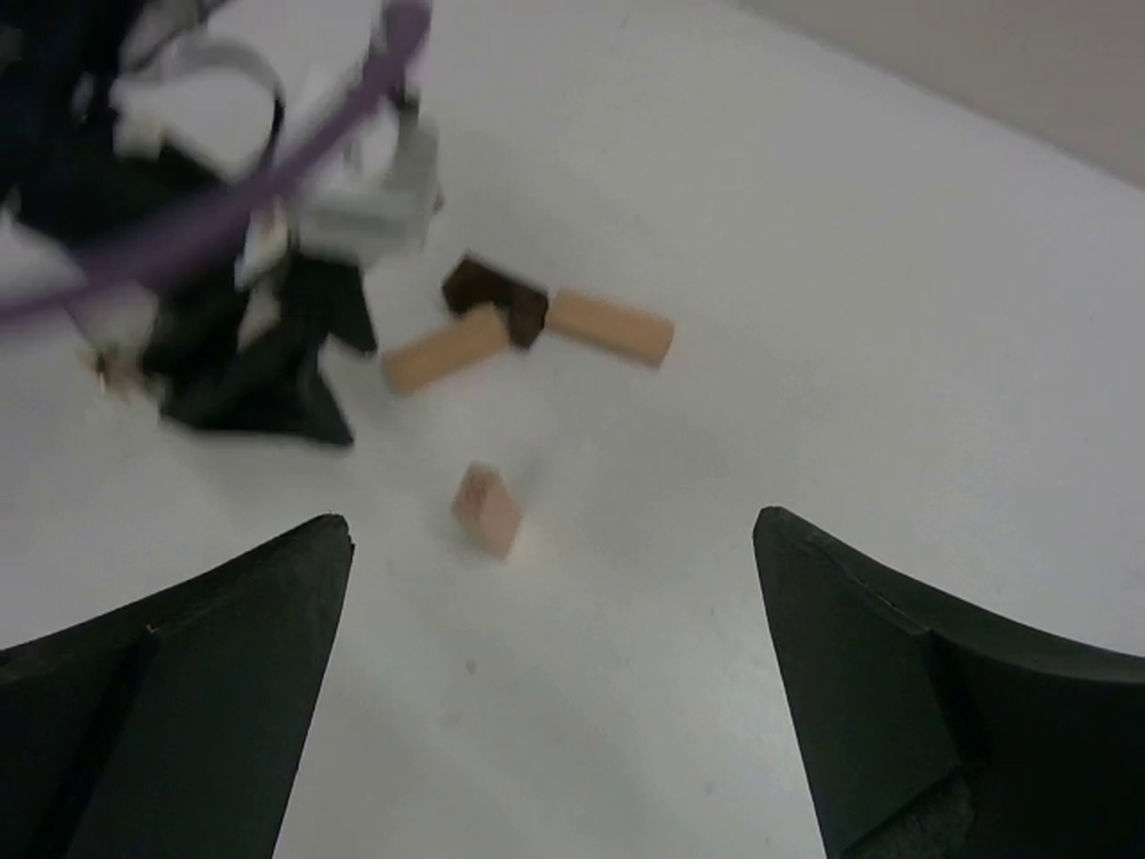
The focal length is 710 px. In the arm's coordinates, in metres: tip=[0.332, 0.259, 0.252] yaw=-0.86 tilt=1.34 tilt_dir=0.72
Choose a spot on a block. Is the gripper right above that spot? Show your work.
Block: at (487, 510)
Where the gripper would land: (600, 678)
Offset right in the image: about -0.047 m
Offset up in the image: about 0.065 m
Image right, in the arm's axes = (cos(yaw), sin(yaw)) = (cos(-0.86), sin(-0.86)) = (0.652, -0.758)
Image up, in the arm's axes = (-sin(yaw), cos(yaw)) = (0.758, 0.652)
Move = offset right * image right + offset up * image up = -0.047 * (0.652, -0.758) + 0.065 * (0.758, 0.652) = (0.019, 0.078) m
New position = tip + move = (0.332, 0.259) + (0.019, 0.078) = (0.351, 0.337) m
Distance to move = sqrt(0.019^2 + 0.078^2) = 0.080 m
Lined up (within 0.02 m)? 0.080 >= 0.02, so no
